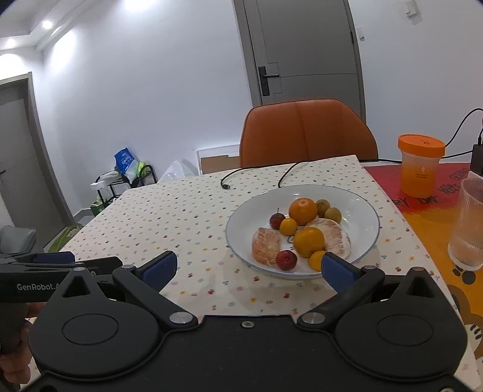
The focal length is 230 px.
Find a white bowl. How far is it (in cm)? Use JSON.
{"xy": [361, 223], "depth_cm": 28.2}
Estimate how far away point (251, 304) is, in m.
0.228
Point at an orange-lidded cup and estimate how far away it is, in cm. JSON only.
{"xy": [421, 151], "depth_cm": 30.2}
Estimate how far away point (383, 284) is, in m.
0.075
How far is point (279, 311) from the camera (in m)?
0.215
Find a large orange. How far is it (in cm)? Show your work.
Pixel: (302, 210)
Edge pixels: (293, 201), (312, 219)
Size in the image = √((312 - 293)² + (219 - 201)²) = 26 px
True size ≈ 3.8 cm
Depth = focal length · true size / size in the image = 230 · 3.8 / 26 = 33.6 cm
